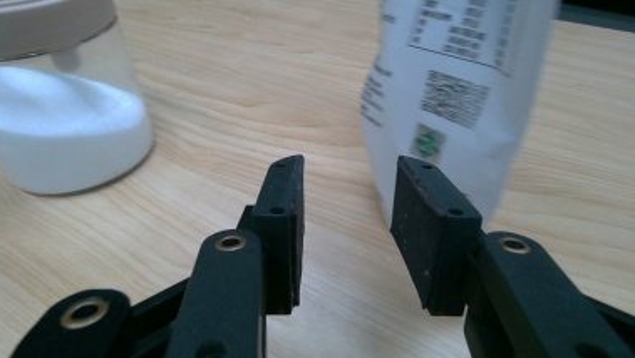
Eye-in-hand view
(1) whether point (215, 266) is farther from the viewer than point (72, 46)
Yes or no?
Solution: no
(2) Which sits closer to the camera, the bag at pixel (458, 81) or point (622, 51), in this frame?
Solution: the bag at pixel (458, 81)
(3) What's the range from the camera to point (446, 56)? (in meters)
Solution: 0.121 meters
(4) How far is the bag at pixel (458, 81) from the jar at pixel (47, 99)? (in meters)
Solution: 0.169 meters
(5) What distance separates the jar at pixel (47, 99) from the camera? (in meters)
Solution: 0.158 meters
(6) Point (411, 107) and point (183, 213): which one is nearer to the camera?
Solution: point (411, 107)
